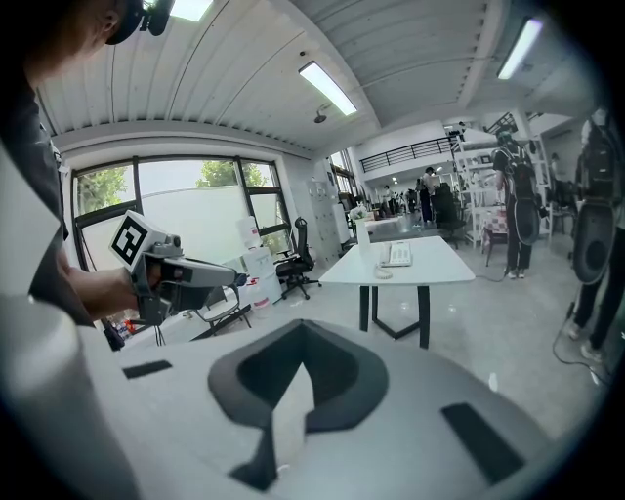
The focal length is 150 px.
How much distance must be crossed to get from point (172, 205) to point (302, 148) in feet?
10.374

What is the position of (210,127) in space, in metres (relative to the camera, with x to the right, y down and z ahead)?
(-1.472, -1.861, 1.609)

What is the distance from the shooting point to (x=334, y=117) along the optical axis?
229.8 centimetres

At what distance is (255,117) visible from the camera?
6.023ft

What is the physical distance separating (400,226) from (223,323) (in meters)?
4.847

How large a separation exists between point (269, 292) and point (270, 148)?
2822 millimetres

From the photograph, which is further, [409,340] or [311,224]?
[311,224]

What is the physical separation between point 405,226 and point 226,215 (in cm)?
454.4

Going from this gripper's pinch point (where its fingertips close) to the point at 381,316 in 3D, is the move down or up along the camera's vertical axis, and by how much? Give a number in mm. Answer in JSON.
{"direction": "down", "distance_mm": 607}

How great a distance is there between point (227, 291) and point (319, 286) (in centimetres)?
140.0

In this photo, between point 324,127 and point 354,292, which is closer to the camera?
point 354,292

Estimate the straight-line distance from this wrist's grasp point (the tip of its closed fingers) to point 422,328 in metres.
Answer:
0.941

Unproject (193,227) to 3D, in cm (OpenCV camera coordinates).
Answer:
(-174.5, -35.5, 193.1)

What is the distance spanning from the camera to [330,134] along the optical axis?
291.3 cm

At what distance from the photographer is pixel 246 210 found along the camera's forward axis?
8.628 ft

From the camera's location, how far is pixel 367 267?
2.597 feet

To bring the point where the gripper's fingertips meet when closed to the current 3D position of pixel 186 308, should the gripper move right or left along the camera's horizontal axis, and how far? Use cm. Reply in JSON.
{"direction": "left", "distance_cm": 19.7}

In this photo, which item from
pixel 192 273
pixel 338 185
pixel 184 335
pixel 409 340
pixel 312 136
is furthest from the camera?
pixel 338 185

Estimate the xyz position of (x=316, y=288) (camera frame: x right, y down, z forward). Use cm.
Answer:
(14.8, 62.3, 234.6)

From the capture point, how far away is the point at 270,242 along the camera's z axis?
3.025m

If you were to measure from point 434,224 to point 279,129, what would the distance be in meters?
4.295

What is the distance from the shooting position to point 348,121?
2488mm

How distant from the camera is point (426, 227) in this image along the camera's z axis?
10.448ft

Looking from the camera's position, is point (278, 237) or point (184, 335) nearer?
point (184, 335)

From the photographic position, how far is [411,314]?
1180 mm

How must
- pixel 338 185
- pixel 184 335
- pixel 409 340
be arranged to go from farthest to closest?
pixel 338 185 → pixel 184 335 → pixel 409 340

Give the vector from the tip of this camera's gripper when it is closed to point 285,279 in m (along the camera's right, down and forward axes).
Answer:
(-0.375, 0.460, 2.401)
